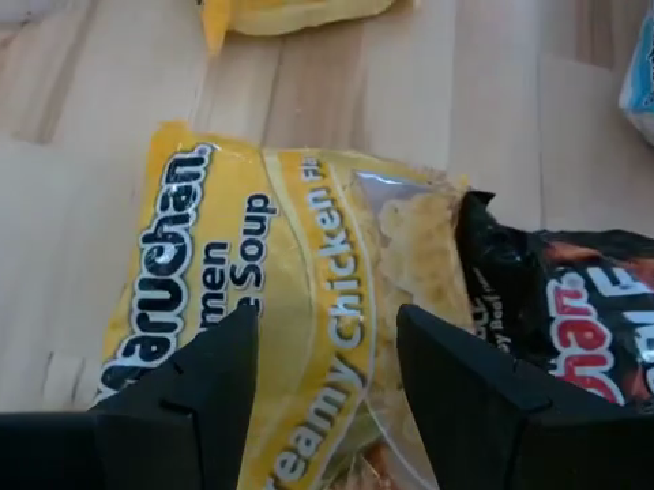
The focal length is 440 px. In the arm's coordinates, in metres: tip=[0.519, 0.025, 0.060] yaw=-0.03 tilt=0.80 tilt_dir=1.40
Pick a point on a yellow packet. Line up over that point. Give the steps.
Yellow packet: pixel (296, 294)
Where the gripper would land: (326, 326)
Gap right in the picture ~ -0.008 m
Gap up in the picture ~ 0.007 m
Picture right, in the arm's axes = (cos(yaw), sin(yaw)) = (cos(-0.03), sin(-0.03)) = (1.000, -0.030)
Picture up, in the arm's axes = (-sin(yaw), cos(yaw)) = (0.030, 1.000)
Move = gap right * picture right + gap up * picture up = -0.008 * (1.000, -0.030) + 0.007 * (0.030, 1.000) = (-0.008, 0.007) m
New position = tip + move = (0.519, 0.025) + (-0.008, 0.007) = (0.511, 0.032) m
Length of the move = sqrt((-0.008)**2 + 0.007**2) = 0.011 m
Lined up already (within 0.02 m)? 0.011 < 0.02, so yes
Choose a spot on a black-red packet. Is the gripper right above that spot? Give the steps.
Black-red packet: pixel (589, 320)
Where the gripper would land: (326, 326)
Gap right in the picture ~ 0.073 m
Gap up in the picture ~ 0.004 m
Picture right, in the arm's axes = (cos(yaw), sin(yaw)) = (cos(-0.03), sin(-0.03)) = (1.000, -0.030)
Picture up, in the arm's axes = (-sin(yaw), cos(yaw)) = (0.030, 1.000)
Move = gap right * picture right + gap up * picture up = 0.073 * (1.000, -0.030) + 0.004 * (0.030, 1.000) = (0.073, 0.002) m
New position = tip + move = (0.519, 0.025) + (0.073, 0.002) = (0.592, 0.027) m
Length of the move = sqrt(0.073**2 + 0.002**2) = 0.073 m
Lined up (within 0.02 m)? 0.073 >= 0.02, so no
